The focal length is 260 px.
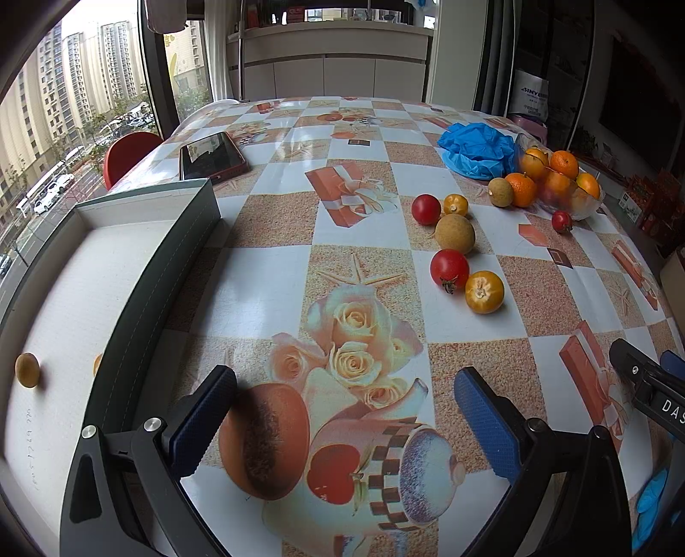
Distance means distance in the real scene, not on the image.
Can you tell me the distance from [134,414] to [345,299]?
0.434 ft

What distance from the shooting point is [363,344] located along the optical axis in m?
0.125

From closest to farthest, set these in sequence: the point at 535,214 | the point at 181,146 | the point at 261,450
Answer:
the point at 261,450
the point at 535,214
the point at 181,146

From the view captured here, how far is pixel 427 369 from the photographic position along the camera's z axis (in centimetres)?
11.7

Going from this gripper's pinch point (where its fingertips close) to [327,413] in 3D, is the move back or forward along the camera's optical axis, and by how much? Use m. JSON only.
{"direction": "back", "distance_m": 0.026}

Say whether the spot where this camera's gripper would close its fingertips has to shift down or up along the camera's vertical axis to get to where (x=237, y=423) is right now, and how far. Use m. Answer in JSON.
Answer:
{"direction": "down", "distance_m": 0.022}

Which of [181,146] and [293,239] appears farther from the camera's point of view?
[181,146]

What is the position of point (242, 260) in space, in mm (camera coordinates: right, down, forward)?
(-65, -21, 158)

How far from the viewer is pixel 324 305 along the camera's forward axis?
137 millimetres

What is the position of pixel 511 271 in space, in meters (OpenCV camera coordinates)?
(0.114, -0.015, 0.155)

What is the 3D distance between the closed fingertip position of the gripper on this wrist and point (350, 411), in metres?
0.030

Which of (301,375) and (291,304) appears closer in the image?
(301,375)

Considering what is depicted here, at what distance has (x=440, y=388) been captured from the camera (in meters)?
0.111

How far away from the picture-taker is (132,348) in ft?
0.316

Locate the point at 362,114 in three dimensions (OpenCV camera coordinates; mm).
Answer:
(29, -303, 372)

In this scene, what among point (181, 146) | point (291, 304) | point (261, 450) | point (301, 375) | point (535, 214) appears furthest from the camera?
point (181, 146)

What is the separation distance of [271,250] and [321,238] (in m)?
0.034

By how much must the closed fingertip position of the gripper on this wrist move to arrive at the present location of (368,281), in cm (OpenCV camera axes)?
(1.3, -4.1, 1.7)

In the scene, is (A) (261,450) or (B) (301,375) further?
(B) (301,375)

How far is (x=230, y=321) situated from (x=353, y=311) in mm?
65

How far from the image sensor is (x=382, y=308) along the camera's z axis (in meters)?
0.137

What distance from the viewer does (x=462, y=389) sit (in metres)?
0.100

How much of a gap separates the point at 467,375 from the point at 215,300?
0.443ft

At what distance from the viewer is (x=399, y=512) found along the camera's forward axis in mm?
77

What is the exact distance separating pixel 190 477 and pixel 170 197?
196 mm

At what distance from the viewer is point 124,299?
5.24 inches

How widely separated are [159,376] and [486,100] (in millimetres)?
1717
